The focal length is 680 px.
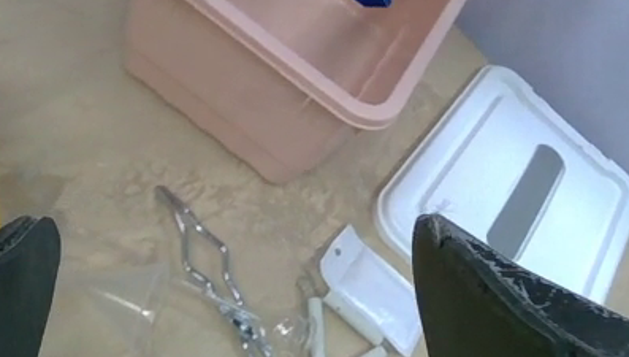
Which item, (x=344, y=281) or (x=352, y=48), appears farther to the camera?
(x=352, y=48)

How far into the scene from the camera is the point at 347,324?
1.708ft

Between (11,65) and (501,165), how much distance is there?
1.460 ft

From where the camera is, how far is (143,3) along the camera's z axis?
45.0 cm

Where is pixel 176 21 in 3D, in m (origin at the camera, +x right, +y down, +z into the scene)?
(-0.093, -0.105, 0.445)

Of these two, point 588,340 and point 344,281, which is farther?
point 344,281

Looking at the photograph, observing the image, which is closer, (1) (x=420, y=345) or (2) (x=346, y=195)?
(1) (x=420, y=345)

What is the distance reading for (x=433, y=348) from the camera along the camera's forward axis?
0.446 feet

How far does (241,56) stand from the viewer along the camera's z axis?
43.6cm

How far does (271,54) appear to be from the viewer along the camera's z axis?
416mm

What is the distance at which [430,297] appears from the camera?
5.45 inches

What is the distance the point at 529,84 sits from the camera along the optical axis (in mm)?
777

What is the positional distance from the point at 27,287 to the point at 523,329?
8.9cm

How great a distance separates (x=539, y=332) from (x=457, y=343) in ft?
0.110

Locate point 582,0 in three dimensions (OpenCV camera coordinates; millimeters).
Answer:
(269, -180, 691)

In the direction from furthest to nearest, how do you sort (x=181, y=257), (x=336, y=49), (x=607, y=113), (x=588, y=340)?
(x=607, y=113)
(x=336, y=49)
(x=181, y=257)
(x=588, y=340)

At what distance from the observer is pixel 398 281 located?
1.817 ft

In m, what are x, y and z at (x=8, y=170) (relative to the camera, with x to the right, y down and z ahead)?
(-0.210, -0.005, 0.453)

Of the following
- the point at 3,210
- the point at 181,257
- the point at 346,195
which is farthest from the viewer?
the point at 346,195

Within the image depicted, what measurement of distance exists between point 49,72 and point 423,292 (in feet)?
1.436

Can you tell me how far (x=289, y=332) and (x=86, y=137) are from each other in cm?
20.4

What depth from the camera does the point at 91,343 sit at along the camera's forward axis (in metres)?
0.428

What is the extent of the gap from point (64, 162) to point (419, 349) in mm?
300
